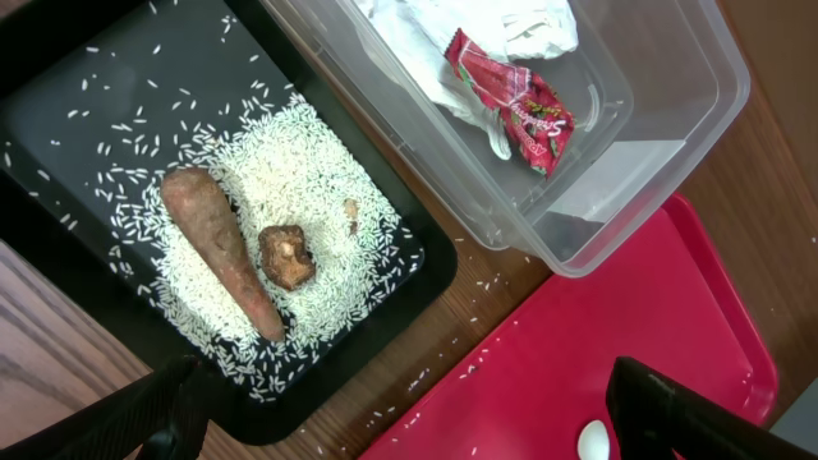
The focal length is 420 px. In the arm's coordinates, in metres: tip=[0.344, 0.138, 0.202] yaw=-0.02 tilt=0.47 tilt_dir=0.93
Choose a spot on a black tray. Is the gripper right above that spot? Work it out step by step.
Black tray: pixel (55, 24)
Where the gripper would land: (324, 256)
Offset right in the image ≈ -0.144 m
Offset up in the image ≈ 0.133 m
Image right, in the arm's axes = (cos(yaw), sin(yaw)) = (cos(-0.02), sin(-0.02)) = (1.000, -0.020)
Image up, in the arm's axes = (-sin(yaw), cos(yaw)) = (0.020, 1.000)
Move = offset right × image right + offset up × image up = -0.144 × (1.000, -0.020) + 0.133 × (0.020, 1.000) = (-0.141, 0.136) m
Target = tip + move = (0.344, 0.138) + (-0.141, 0.136) = (0.203, 0.274) m
Length of the move = √((-0.141)² + 0.136²) = 0.196 m
Lined up (within 0.02 m)? 0.196 ≥ 0.02, so no
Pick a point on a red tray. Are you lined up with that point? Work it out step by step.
Red tray: pixel (655, 311)
Where the gripper would land: (324, 256)
Offset right in the image ≈ 0.309 m
Offset up in the image ≈ -0.064 m
Image right, in the arm's axes = (cos(yaw), sin(yaw)) = (cos(-0.02), sin(-0.02)) = (1.000, -0.020)
Image up, in the arm's axes = (-sin(yaw), cos(yaw)) = (0.020, 1.000)
Move = offset right × image right + offset up × image up = 0.309 × (1.000, -0.020) + (-0.064) × (0.020, 1.000) = (0.308, -0.070) m
Target = tip + move = (0.344, 0.138) + (0.308, -0.070) = (0.652, 0.068) m
Length of the move = √(0.308² + (-0.070)²) = 0.316 m
Lined up (within 0.02 m)? 0.316 ≥ 0.02, so no
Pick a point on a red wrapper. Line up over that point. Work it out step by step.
Red wrapper: pixel (513, 91)
Where the gripper would land: (324, 256)
Offset right in the image ≈ 0.132 m
Offset up in the image ≈ 0.119 m
Image right, in the arm's axes = (cos(yaw), sin(yaw)) = (cos(-0.02), sin(-0.02)) = (1.000, -0.020)
Image up, in the arm's axes = (-sin(yaw), cos(yaw)) = (0.020, 1.000)
Move = offset right × image right + offset up × image up = 0.132 × (1.000, -0.020) + 0.119 × (0.020, 1.000) = (0.134, 0.116) m
Target = tip + move = (0.344, 0.138) + (0.134, 0.116) = (0.478, 0.254) m
Length of the move = √(0.134² + 0.116²) = 0.177 m
Lined up before the move (within 0.02 m)? 0.177 ≥ 0.02, so no
